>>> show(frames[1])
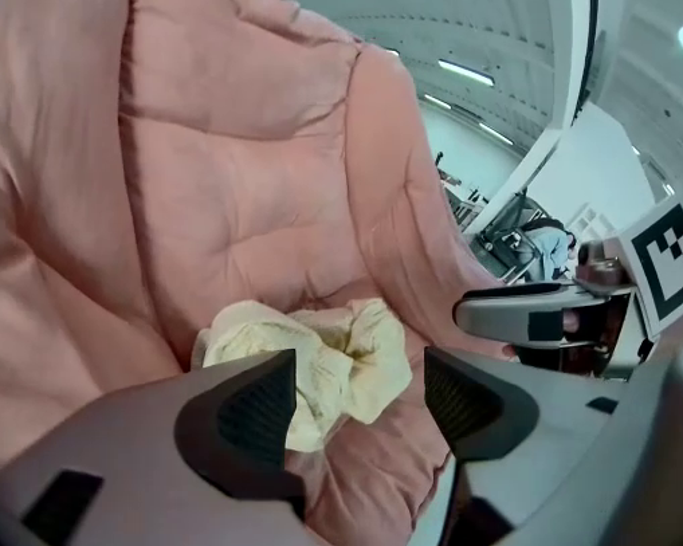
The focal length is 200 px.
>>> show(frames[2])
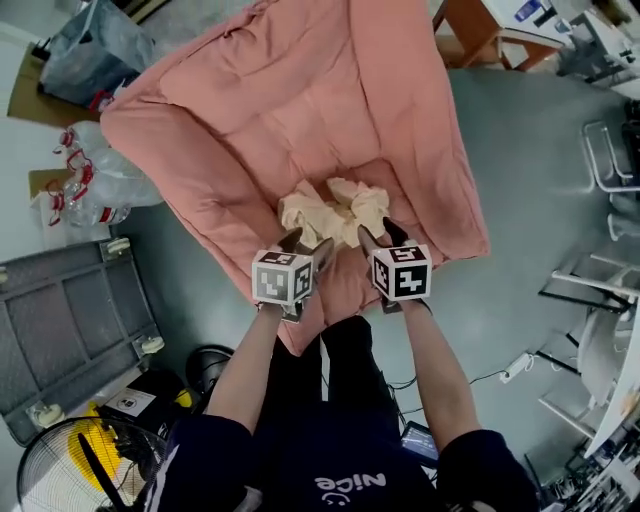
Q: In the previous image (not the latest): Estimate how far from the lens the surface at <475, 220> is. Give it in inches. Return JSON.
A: {"estimate_in": 122.7}
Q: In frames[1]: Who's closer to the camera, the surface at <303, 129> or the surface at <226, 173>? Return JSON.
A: {"estimate": "surface at <226, 173>"}
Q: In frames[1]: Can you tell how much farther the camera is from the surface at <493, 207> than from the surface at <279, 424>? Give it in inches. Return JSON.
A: {"estimate_in": 110.3}
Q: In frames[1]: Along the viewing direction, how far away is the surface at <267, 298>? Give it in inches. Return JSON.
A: {"estimate_in": 12.3}
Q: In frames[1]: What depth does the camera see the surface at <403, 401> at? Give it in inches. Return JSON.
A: {"estimate_in": 12.7}
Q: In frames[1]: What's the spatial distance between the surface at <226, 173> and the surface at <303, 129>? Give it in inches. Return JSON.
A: {"estimate_in": 5.7}
